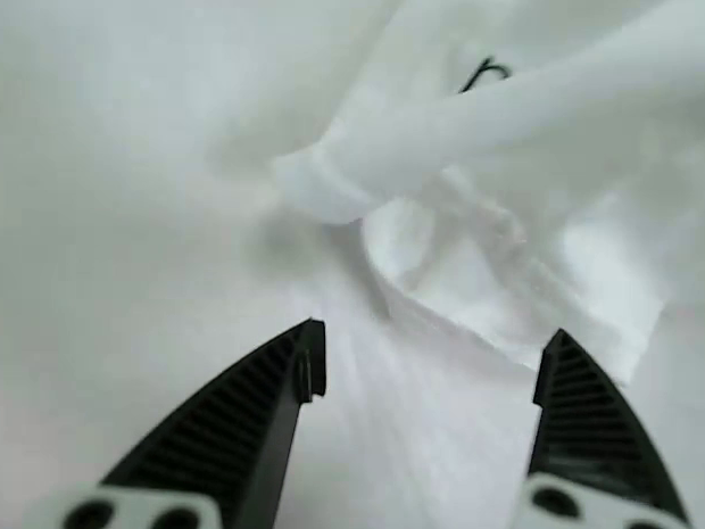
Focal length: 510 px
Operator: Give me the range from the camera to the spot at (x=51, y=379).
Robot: about 24 centimeters
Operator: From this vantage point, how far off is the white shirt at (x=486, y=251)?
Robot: about 20 centimeters
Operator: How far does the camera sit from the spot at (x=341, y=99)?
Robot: about 20 centimeters
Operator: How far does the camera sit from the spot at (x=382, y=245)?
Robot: about 21 centimeters
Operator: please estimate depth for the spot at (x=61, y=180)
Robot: about 22 centimeters
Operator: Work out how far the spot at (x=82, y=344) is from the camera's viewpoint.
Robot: about 24 centimeters
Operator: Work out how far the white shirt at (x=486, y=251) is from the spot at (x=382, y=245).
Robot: about 4 centimeters
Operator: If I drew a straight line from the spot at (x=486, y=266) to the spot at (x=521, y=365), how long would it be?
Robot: about 4 centimeters
